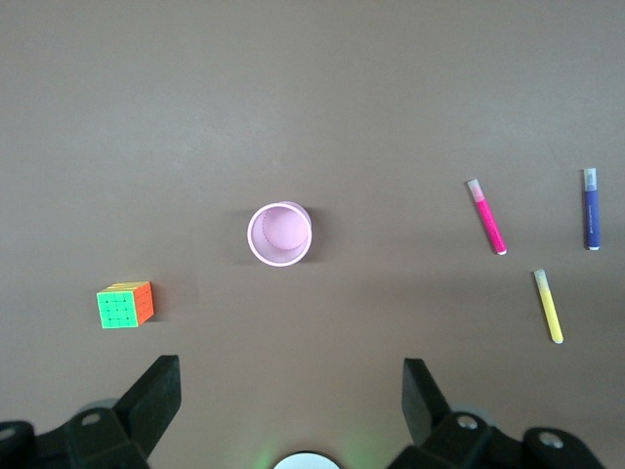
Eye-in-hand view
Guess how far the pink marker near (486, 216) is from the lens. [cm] It's about 60.4 cm away.
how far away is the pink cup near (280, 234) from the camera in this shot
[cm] It's about 61.7 cm away.
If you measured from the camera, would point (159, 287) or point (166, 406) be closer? Point (166, 406) is closer to the camera.
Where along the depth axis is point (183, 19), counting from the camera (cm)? Maybe 57.9 cm.
